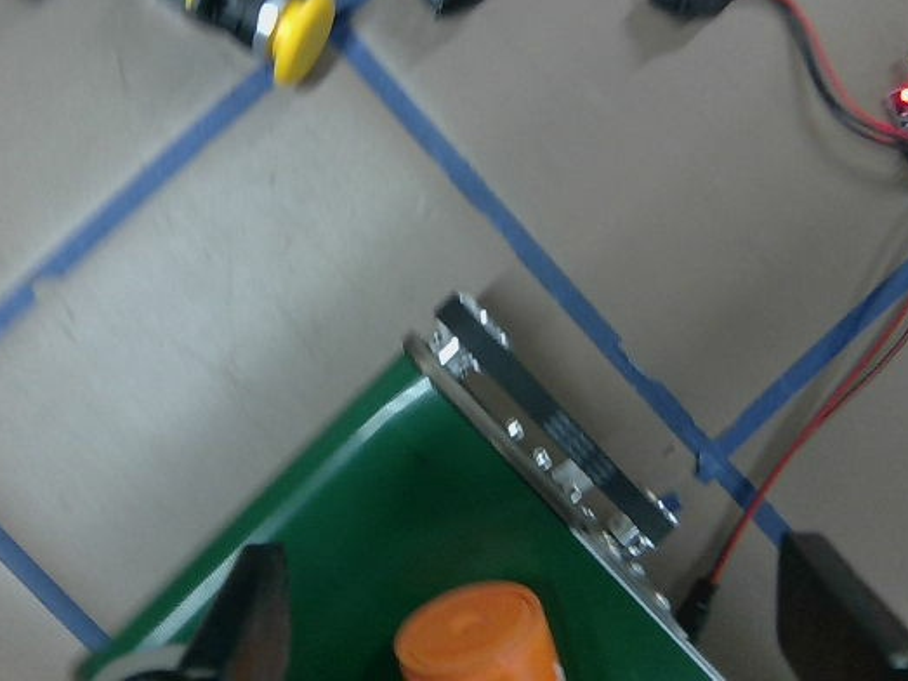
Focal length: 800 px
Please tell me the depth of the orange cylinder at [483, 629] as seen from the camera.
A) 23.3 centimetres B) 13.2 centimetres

A

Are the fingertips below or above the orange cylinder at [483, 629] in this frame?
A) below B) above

B

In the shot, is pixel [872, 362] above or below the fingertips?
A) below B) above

B

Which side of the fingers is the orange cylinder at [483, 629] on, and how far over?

Left 0.7 centimetres.

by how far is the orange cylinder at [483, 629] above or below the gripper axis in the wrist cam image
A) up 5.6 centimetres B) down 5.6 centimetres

B

